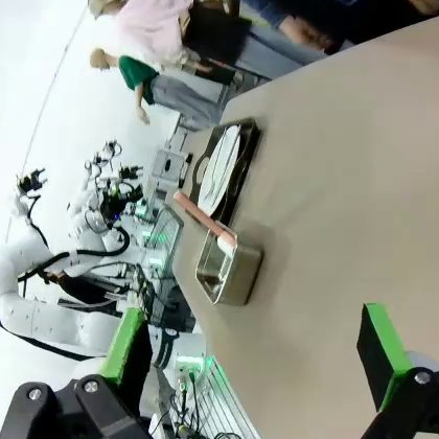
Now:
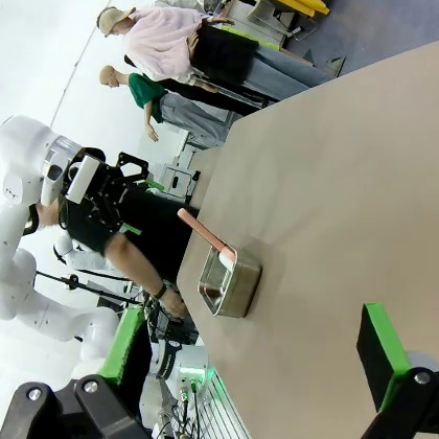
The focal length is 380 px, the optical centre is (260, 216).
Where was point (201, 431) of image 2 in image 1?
[200, 421]
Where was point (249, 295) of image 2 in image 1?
[250, 282]
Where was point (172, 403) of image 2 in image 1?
[170, 393]
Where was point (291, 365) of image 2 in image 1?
[298, 356]
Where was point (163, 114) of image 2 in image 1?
[154, 96]
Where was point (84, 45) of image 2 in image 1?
[74, 28]
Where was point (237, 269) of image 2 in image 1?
[238, 254]
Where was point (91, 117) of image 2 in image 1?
[81, 103]
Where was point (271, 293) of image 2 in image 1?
[273, 279]
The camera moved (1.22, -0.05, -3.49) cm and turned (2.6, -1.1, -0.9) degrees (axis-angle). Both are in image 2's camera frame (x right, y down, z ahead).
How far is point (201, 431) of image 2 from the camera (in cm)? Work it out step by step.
Same point in image 1: (200, 421)
Lens distortion: too large to triangulate
Depth ≈ 101.6 cm
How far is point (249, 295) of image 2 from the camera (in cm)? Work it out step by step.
Same point in image 1: (250, 282)
Lens distortion: small
Corrected for the turn = (250, 282) rotated by (-2.6, 1.1, 0.9) degrees = (256, 300)
Disparity in x = 256 - 249 = 7 px, too small to triangulate
Depth ≈ 66.0 cm
